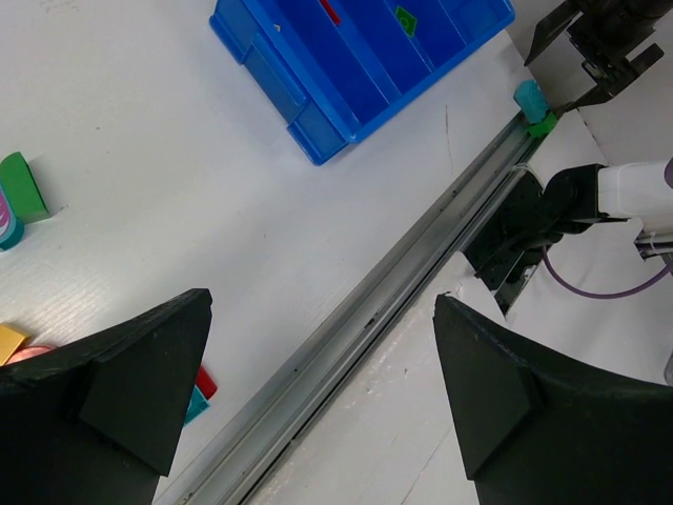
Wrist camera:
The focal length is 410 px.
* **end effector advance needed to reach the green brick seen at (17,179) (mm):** 156
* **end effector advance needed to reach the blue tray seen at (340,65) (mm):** 371
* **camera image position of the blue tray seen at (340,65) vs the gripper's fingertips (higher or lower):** higher
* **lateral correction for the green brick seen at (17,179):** left
